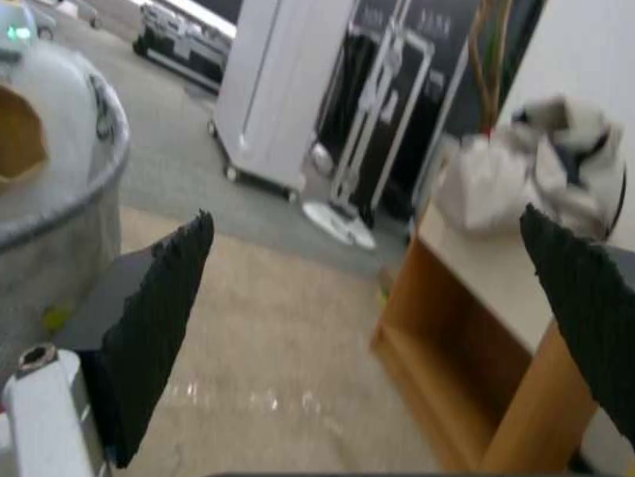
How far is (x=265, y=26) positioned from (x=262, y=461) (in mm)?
1241

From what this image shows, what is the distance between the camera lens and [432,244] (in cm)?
90.6

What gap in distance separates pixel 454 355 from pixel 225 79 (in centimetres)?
143.8

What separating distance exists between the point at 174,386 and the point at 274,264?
1.762 feet

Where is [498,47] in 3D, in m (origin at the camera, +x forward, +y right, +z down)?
(1.887, 0.934, -0.738)

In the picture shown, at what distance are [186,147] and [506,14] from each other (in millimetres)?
1657

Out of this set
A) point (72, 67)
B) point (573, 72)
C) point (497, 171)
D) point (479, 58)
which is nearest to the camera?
point (72, 67)

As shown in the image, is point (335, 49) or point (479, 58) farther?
point (479, 58)

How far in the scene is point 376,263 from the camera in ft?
5.226

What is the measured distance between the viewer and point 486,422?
86.9 centimetres

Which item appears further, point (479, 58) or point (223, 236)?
point (479, 58)

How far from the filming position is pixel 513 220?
69.3 cm

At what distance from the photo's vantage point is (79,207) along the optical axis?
262 millimetres

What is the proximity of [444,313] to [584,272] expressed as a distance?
1.075 metres

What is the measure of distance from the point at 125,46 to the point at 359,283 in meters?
2.258

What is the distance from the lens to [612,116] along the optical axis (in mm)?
1077

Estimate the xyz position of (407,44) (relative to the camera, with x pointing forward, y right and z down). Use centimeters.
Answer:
(176.0, 43.0, -68.9)

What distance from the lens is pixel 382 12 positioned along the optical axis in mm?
2790

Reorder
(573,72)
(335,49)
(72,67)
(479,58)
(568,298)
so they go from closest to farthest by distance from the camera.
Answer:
(568,298) < (72,67) < (573,72) < (335,49) < (479,58)

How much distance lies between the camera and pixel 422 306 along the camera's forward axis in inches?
41.88

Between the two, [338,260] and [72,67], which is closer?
[72,67]

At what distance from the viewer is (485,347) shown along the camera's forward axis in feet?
3.553

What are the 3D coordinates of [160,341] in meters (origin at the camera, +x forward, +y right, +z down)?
(0.092, -0.037, 0.018)
